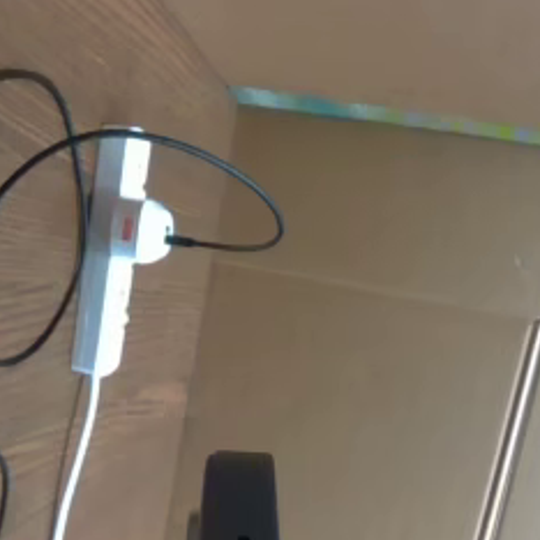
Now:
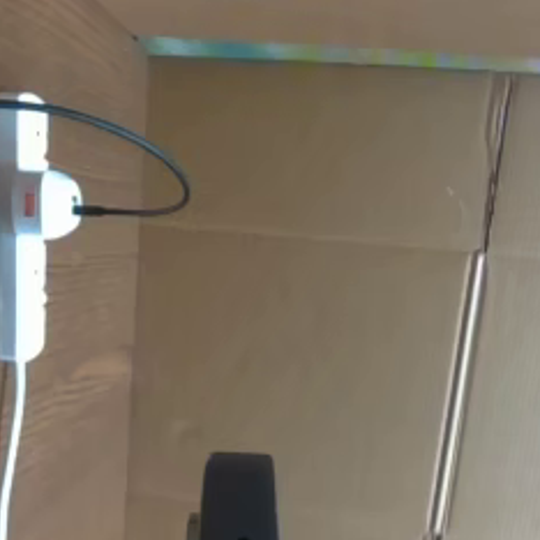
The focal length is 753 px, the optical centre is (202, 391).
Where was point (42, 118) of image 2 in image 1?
[146, 152]
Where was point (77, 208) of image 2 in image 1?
[169, 238]
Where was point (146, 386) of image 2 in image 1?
[199, 418]
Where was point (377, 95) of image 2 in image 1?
[454, 162]
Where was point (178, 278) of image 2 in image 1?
[243, 316]
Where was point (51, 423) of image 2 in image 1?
[113, 440]
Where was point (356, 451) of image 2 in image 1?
[399, 504]
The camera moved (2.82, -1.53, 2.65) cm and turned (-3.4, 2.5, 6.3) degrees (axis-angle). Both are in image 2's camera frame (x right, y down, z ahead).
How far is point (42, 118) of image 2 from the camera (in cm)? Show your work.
Match in image 1: (146, 152)
Lens distortion: small
Corrected for the turn = (146, 152) rotated by (3.4, -2.5, -6.3) degrees = (82, 110)
Shift in x = 82 - 42 = 40 px
Pixels from centre = 82 - 202 = -120 px
Depth = (focal length * move right - pixels from centre * move ahead) / shift = (753 * 2.82 - (-120) * 2.65) / 40 = (2123.46 - (-318)) / 40 = 2441.46 / 40 = 61.0 cm
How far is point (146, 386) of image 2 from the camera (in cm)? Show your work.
Match in image 1: (199, 418)
Lens distortion: small
Corrected for the turn = (199, 418) rotated by (3.4, -2.5, -6.3) degrees = (167, 375)
Shift in x = 167 - 146 = 21 px
Pixels from centre = 167 - 202 = -35 px
Depth = (focal length * move right - pixels from centre * move ahead) / shift = (753 * 2.82 - (-35) * 2.65) / 21 = (2123.46 - (-92.75)) / 21 = 2216.21 / 21 = 105.5 cm
